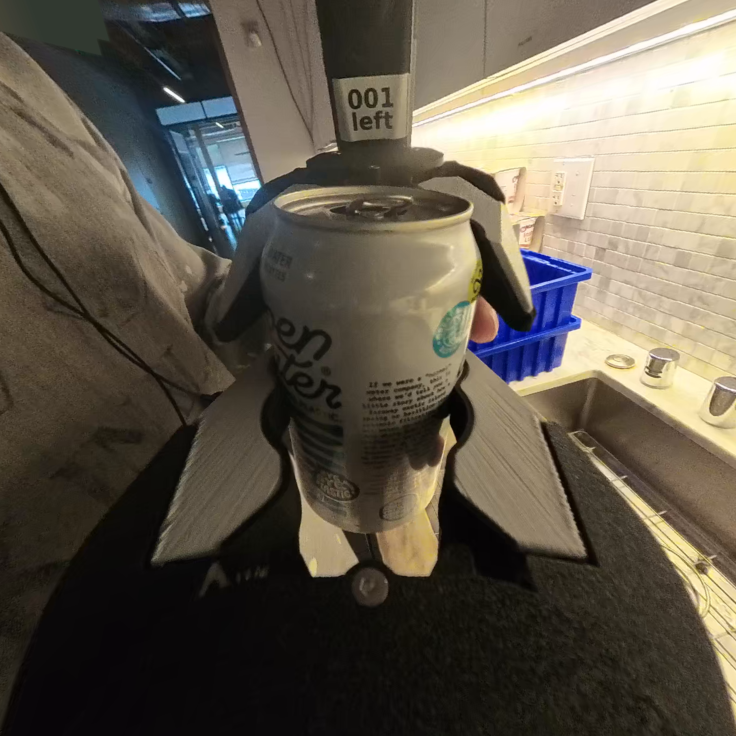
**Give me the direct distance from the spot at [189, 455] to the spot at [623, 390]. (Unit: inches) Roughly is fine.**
Best guess: 28 in.

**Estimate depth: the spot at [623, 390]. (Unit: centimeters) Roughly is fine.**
The camera is 58 cm from the spot at [623, 390].

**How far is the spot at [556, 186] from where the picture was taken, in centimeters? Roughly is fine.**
Roughly 77 cm.

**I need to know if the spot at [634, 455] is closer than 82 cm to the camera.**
yes

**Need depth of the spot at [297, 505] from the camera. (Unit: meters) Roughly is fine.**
That's 0.08 m.

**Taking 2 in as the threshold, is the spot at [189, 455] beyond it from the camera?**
yes

